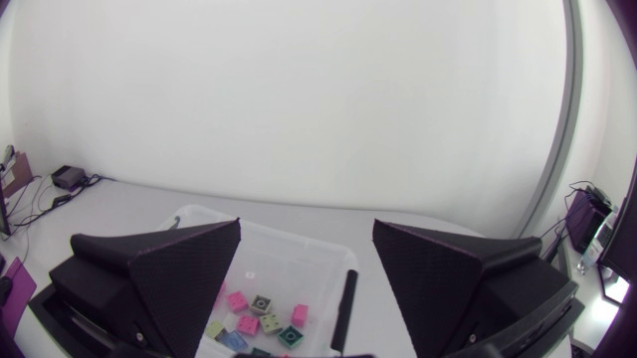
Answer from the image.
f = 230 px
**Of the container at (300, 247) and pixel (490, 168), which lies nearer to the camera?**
container at (300, 247)

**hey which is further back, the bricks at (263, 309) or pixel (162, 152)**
pixel (162, 152)

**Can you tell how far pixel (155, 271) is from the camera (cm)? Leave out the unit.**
4.4

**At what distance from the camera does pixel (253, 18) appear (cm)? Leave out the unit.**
44.6

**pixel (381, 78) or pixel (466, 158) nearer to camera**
pixel (381, 78)

